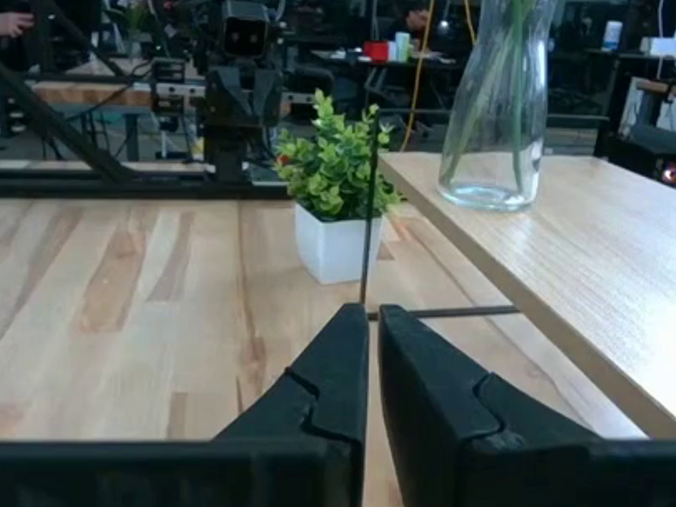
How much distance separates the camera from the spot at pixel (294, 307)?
around 48.0 cm

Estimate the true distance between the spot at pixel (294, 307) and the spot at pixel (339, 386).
around 41.2 cm

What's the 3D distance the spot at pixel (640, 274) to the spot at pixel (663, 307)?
around 3.2 cm

